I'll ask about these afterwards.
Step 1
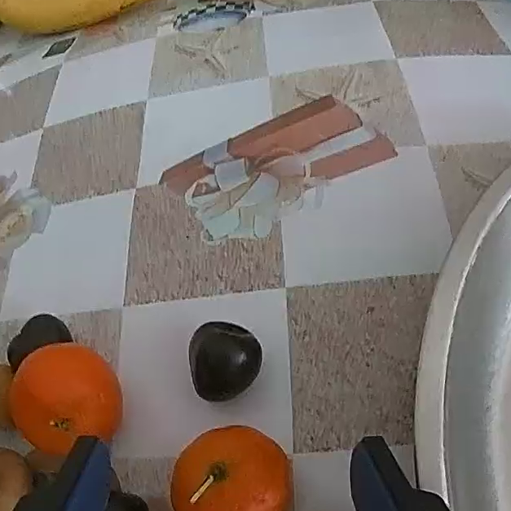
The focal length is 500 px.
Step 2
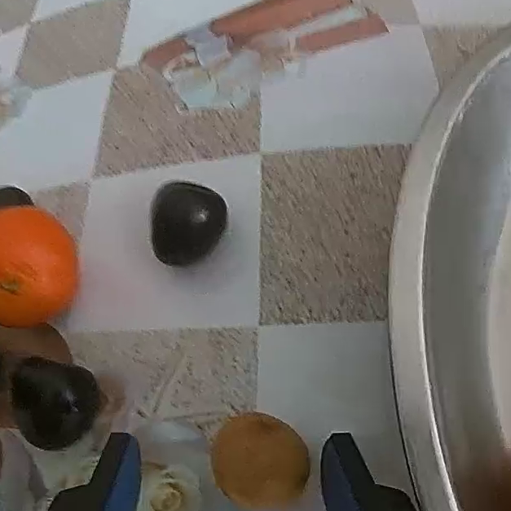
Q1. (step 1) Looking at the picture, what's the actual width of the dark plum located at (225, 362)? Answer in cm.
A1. ~2.4 centimeters

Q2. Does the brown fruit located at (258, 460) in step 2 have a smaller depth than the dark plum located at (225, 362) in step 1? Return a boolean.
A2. true

